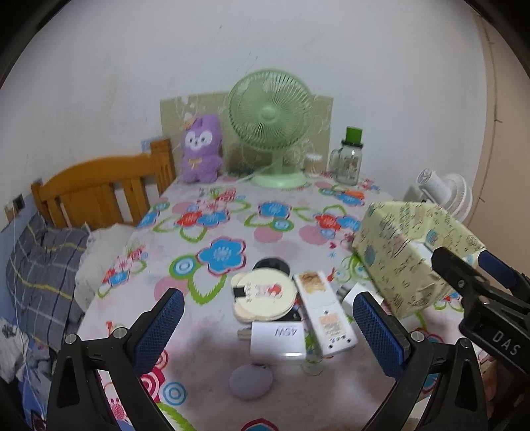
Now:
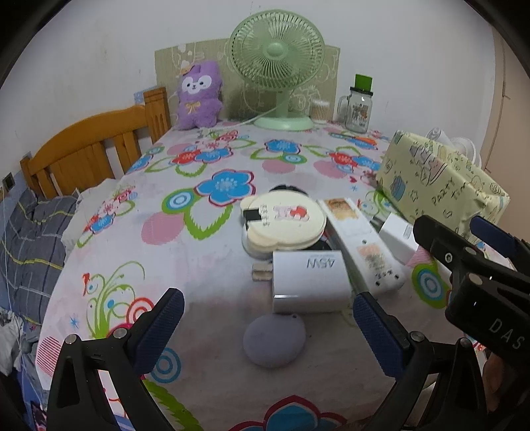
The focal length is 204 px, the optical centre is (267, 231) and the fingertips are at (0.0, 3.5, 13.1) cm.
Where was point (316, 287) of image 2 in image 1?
[280, 349]
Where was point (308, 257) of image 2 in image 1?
[277, 327]
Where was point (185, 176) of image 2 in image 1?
[188, 241]
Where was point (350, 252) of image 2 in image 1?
[313, 321]
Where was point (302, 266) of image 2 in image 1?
[271, 334]
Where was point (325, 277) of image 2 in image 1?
[288, 342]
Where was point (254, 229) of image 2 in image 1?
[240, 304]
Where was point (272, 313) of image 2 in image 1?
[250, 364]
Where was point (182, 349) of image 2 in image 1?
[187, 383]
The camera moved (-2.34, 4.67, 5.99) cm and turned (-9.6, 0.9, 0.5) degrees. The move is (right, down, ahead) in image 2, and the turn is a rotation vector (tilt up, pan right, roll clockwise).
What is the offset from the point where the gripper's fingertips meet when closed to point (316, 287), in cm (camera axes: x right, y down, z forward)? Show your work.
Match in image 1: (280, 349)
Lens distortion: large, but it has little effect on this depth
Corrected for the turn = (280, 349) rotated by (9.6, -0.9, -0.5) degrees = (277, 307)
Shift in x = 277 - 316 = -39 px
Pixels from centre = 277 - 267 = 10 px
Depth = (focal length * move right - pixels from centre * move ahead) / shift = (204 * (-2.34) - 10 * 5.99) / (-39) = (-477.36 - 59.9) / (-39) = -537.26 / (-39) = 13.8 cm
Right of the camera ~ 3.5 cm
Down from the camera ~ 4.0 cm
From the fingertips = (right, down, depth) - fingertips = (3.5, 4.0, 13.8) - (0.0, 3.5, 13.1) = (3.5, 0.5, 0.7) cm
Between the fingers? maybe
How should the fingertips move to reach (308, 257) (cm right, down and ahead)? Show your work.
Match in image 1: (277, 327)
Lens distortion: small
Corrected for the turn = (277, 327) rotated by (9.6, -0.9, -0.5) degrees = (274, 288)
Shift in x = 274 - 308 = -34 px
Pixels from centre = 274 - 267 = 7 px
Depth = (focal length * move right - pixels from centre * move ahead) / shift = (204 * (-2.34) - 7 * 5.99) / (-34) = (-477.36 - 41.93) / (-34) = -519.29 / (-34) = 15.3 cm
Right of the camera = (x - centre x) * depth / focal length = (308 - 267) * 15.3 / 204 = 3.1 cm
Down from the camera = (y - centre y) * depth / focal length = (257 - 231) * 15.3 / 204 = 1.9 cm
From the fingertips = (right, down, depth) - fingertips = (3.1, 1.9, 15.3) - (0.0, 3.5, 13.1) = (3.1, -1.6, 2.2) cm
Between the fingers? no
